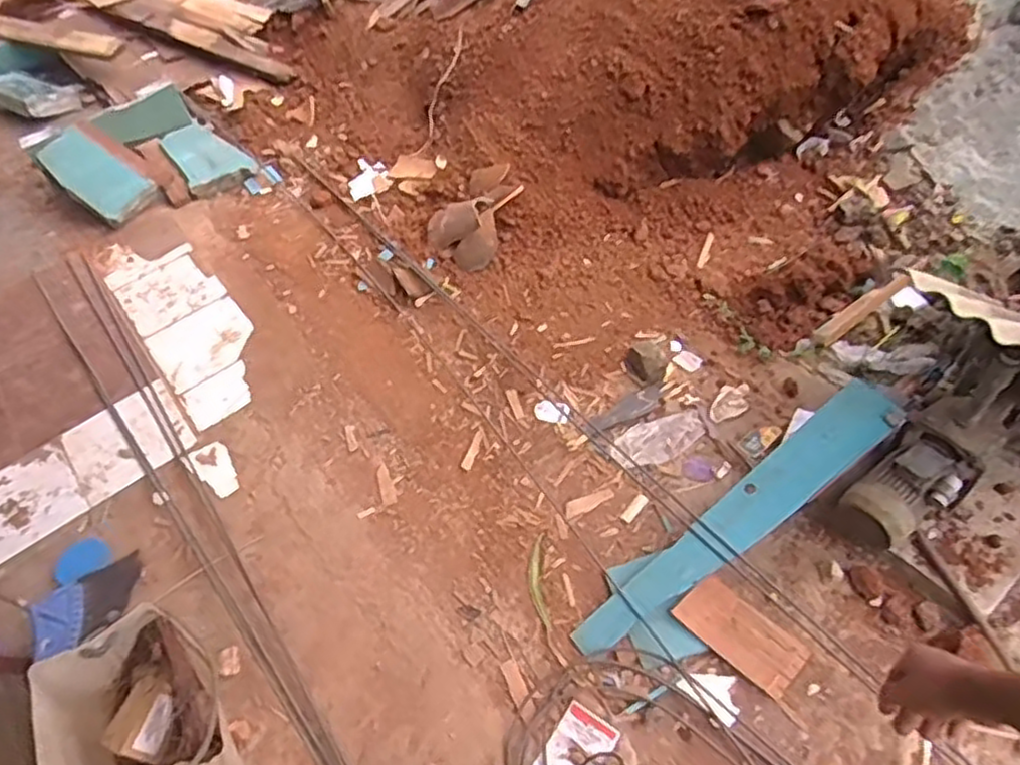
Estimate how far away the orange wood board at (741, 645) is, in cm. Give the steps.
Endpoints: (687, 593), (796, 677)
Actual size ≈ 28.4 cm
Apparent size = √((796 − 687)² + (677 − 593)²) = 138 px
Focal length ≈ 720 px
Distance = focal length × actual size / apparent size = 720 × 28.4 / 138 = 148.2 cm
